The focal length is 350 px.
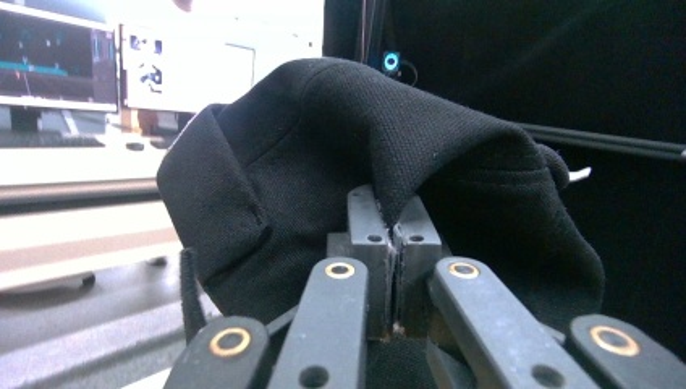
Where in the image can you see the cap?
(340, 162)

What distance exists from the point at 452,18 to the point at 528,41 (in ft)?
0.95

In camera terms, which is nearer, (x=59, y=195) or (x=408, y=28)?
(x=59, y=195)

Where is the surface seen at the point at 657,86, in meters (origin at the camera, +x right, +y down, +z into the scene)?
(0.849, -0.292, 0.942)

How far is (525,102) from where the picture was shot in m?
1.17

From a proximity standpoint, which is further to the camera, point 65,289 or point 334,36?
point 65,289

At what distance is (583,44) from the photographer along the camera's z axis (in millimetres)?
1036

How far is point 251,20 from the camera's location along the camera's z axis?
1873mm

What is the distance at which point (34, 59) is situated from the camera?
136.7 cm

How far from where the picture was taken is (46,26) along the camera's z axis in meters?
1.37

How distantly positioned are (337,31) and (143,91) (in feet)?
3.04

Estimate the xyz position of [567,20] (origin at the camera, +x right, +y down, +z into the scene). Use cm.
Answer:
(67.7, -52.8, 105.4)

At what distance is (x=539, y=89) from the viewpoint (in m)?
1.13

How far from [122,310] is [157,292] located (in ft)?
0.61

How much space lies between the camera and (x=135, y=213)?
4.406ft

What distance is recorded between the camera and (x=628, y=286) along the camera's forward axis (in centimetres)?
105.1

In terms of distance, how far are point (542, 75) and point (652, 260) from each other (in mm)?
634

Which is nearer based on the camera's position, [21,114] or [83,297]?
[21,114]
